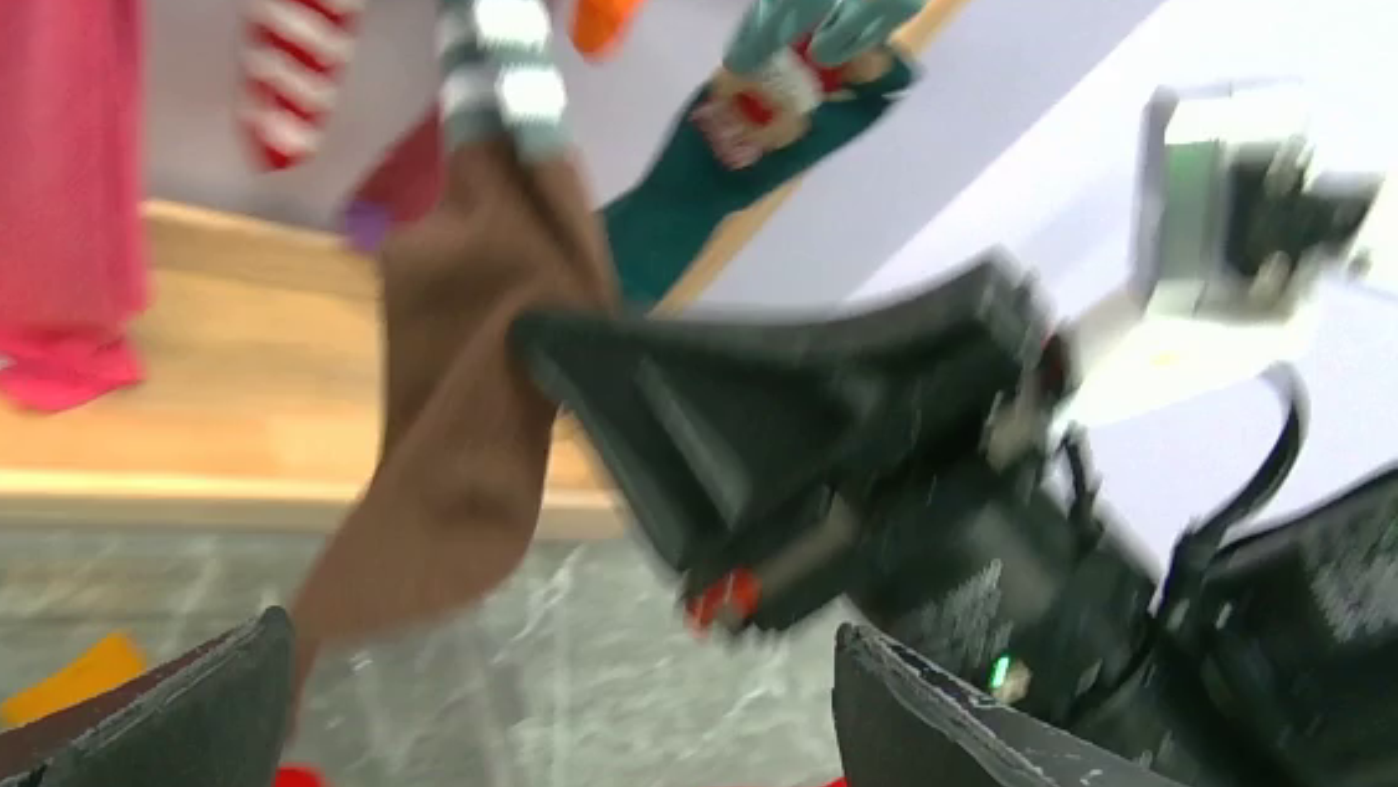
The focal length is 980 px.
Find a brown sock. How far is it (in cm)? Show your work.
Pixel: (440, 530)
Opposite edges: (411, 624), (528, 154)
Span in the image = √((528 - 411)² + (624 - 154)²) = 484 px
True span ≈ 13.1 cm
Distance from the camera = focal length · true span / span in the image = 980 · 13.1 / 484 = 26.5 cm
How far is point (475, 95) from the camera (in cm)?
25.1
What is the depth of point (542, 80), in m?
0.25
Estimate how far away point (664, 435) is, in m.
0.24
